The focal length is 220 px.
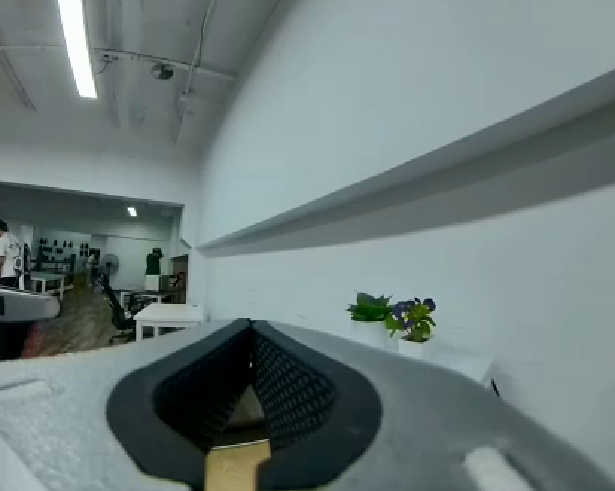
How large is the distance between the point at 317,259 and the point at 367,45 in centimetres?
87.8

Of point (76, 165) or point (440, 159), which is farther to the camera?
point (76, 165)

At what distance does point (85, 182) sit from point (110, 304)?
5.761 ft

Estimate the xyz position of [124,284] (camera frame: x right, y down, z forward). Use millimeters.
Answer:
(-3928, 1018, 3939)

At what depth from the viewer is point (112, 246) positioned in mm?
3772

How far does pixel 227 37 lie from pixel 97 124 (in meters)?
2.48

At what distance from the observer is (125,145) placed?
2.28 m

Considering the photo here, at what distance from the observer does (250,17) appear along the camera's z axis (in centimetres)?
113.8

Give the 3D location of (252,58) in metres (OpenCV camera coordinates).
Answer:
(-0.378, -1.495, 1.398)

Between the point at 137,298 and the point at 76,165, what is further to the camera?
the point at 137,298

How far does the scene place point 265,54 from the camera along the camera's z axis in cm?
120.0

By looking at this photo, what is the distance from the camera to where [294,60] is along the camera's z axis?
934 mm

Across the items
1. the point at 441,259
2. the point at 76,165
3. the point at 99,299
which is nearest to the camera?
the point at 441,259

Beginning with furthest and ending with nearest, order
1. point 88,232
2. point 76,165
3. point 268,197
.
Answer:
point 88,232
point 76,165
point 268,197

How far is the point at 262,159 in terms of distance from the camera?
1.20 meters

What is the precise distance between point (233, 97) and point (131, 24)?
1153mm

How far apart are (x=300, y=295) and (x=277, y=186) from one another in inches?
22.01

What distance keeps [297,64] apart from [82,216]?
5.50 meters

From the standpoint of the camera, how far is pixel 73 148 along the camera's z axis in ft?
6.09

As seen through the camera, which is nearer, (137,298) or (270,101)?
(270,101)

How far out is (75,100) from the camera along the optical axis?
1575mm

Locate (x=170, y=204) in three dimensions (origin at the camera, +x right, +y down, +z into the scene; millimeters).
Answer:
(-1915, -546, 2744)

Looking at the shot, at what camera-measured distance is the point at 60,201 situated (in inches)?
121.35
